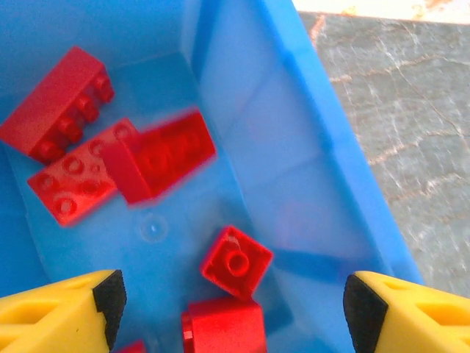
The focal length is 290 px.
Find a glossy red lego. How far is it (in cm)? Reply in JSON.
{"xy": [48, 123], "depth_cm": 15.0}
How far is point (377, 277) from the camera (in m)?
0.083
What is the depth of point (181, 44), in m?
0.190
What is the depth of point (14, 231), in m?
0.156
